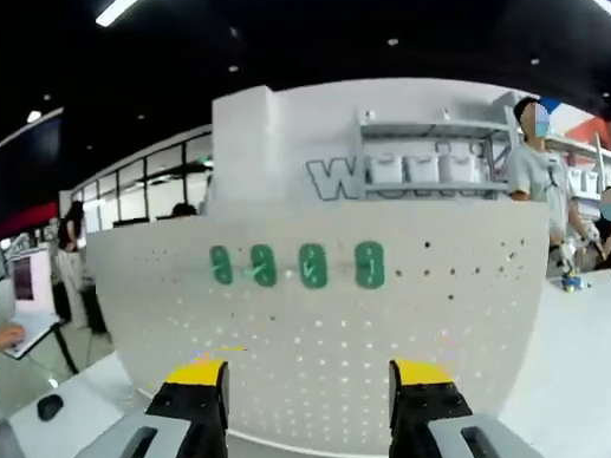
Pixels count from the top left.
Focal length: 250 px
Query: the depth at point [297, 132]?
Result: About 275.1 cm.
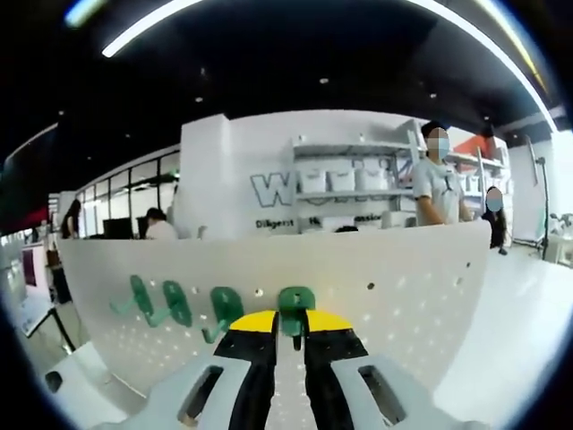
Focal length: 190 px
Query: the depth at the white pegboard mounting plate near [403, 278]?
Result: About 11.6 cm.
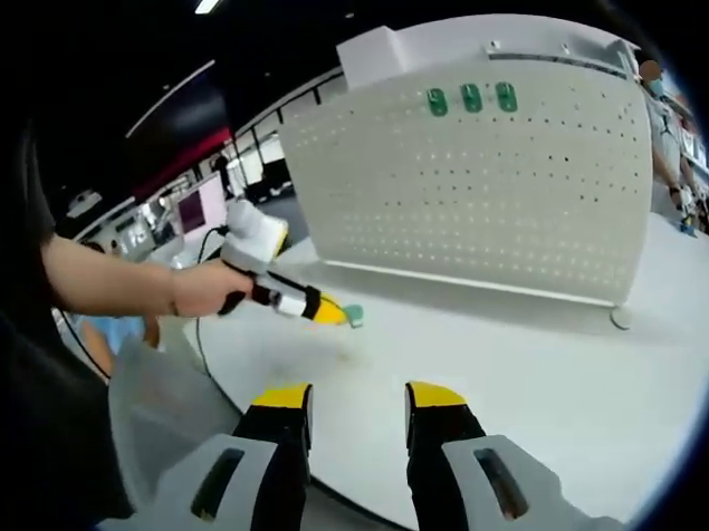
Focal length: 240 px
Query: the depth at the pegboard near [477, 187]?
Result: About 30.8 cm.
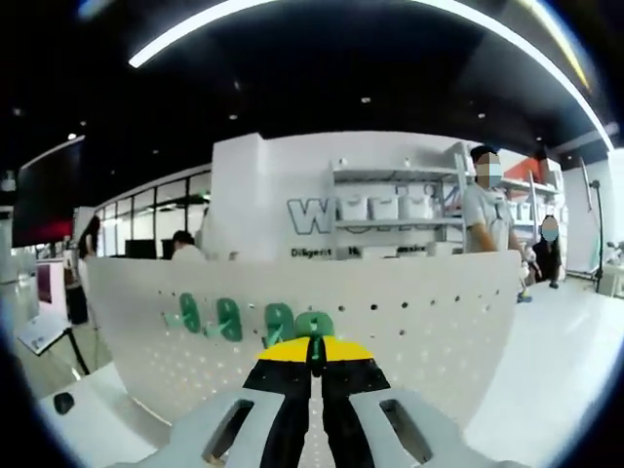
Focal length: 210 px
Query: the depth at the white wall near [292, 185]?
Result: About 270.7 cm.
